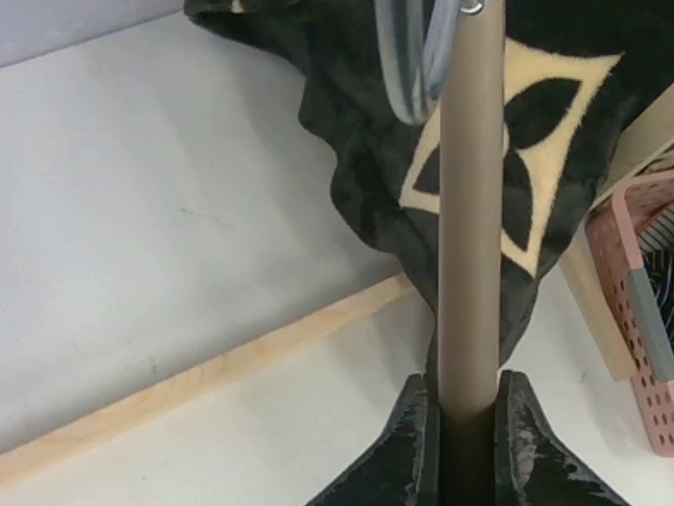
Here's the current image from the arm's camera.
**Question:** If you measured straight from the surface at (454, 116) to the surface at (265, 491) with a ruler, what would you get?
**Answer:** roughly 43.9 cm

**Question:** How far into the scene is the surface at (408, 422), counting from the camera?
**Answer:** Close to 10.8 cm.

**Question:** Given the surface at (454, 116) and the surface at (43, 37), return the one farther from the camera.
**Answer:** That's the surface at (43, 37).

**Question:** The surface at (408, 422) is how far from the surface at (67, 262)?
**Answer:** Just about 47.6 cm.

